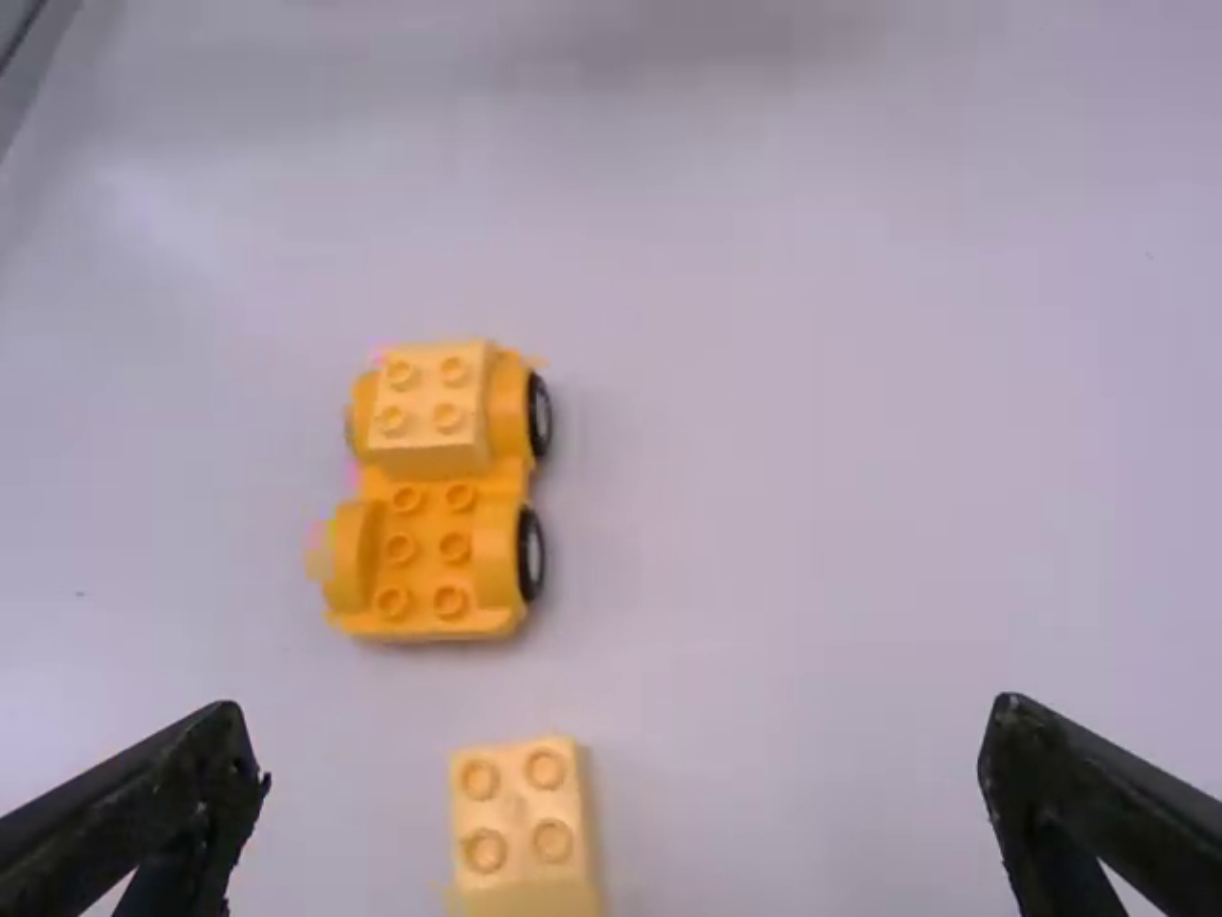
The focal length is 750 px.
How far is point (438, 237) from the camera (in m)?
0.304
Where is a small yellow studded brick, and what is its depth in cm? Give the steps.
Pixel: (524, 820)
Opposite edges: (455, 829), (593, 826)
Size in the image = √((593 − 455)² + (829 − 826)²) = 138 px
Physical size ≈ 3.3 cm
Depth = focal length × physical size / size in the image = 750 × 3.3 / 138 = 17.9 cm
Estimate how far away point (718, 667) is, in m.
0.211
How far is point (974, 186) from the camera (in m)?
0.289
